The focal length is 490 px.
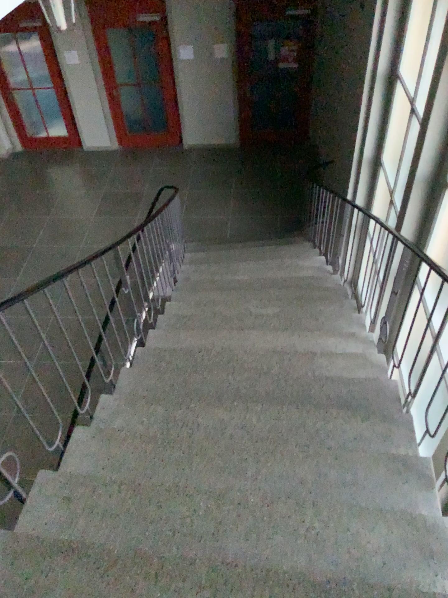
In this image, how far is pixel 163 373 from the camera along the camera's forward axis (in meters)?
2.93

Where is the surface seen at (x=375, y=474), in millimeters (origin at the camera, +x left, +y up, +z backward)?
(-651, -773, -2100)

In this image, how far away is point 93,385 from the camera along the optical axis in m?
2.60

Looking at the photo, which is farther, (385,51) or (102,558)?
(385,51)

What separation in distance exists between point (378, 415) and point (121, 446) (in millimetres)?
1290

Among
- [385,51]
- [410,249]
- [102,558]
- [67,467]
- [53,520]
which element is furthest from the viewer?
[385,51]

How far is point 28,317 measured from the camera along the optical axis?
6.14 ft

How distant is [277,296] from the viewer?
169 inches

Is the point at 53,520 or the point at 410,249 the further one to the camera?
the point at 410,249

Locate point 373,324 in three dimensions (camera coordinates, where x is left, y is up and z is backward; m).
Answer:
(-1.11, -0.24, -3.62)

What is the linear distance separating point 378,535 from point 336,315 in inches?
86.8

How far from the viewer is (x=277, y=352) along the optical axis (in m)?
3.22

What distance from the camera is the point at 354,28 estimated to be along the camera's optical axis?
194 inches

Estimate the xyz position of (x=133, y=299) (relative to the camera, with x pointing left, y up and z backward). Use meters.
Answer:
(0.60, -0.04, -3.29)

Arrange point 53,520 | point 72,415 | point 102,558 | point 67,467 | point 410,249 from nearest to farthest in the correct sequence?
point 102,558 < point 53,520 < point 67,467 < point 72,415 < point 410,249

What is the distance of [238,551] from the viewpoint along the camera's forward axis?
1675 millimetres

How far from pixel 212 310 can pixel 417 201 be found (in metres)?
1.74

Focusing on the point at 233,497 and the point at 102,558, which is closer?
the point at 102,558

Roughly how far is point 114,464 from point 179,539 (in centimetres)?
51

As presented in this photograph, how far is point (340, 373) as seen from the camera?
2938mm

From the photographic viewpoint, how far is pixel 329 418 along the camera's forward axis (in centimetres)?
250

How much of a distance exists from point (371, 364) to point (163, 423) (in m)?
1.37

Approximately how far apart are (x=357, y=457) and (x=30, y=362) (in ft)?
4.74
